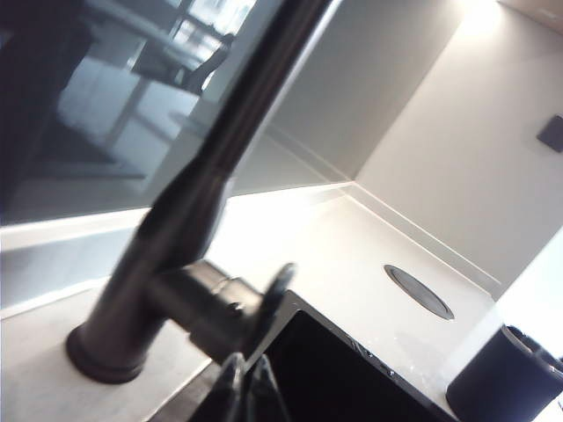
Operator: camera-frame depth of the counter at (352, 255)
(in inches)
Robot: 30.7 inches
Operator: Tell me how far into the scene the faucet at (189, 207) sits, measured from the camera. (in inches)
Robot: 8.2 inches
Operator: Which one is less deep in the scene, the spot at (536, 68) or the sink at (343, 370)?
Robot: the sink at (343, 370)
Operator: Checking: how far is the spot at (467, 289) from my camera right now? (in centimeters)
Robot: 114.9 centimeters
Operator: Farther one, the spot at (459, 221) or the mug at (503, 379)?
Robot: the spot at (459, 221)
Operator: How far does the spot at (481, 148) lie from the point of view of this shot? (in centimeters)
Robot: 123.9 centimeters
